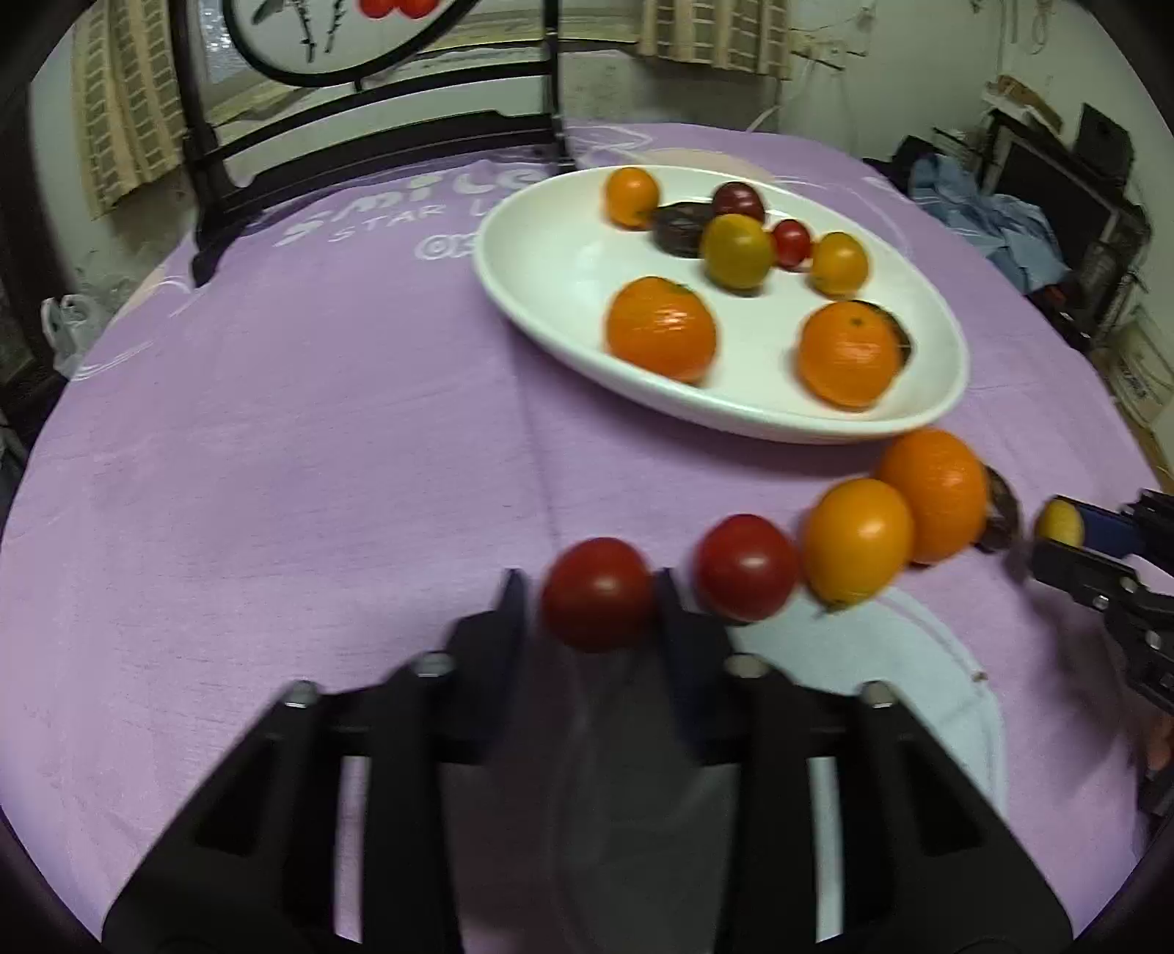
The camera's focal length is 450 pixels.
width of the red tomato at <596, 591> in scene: 2.8cm
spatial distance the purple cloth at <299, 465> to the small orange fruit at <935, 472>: 22.2cm
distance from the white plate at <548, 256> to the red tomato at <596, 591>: 18.4cm
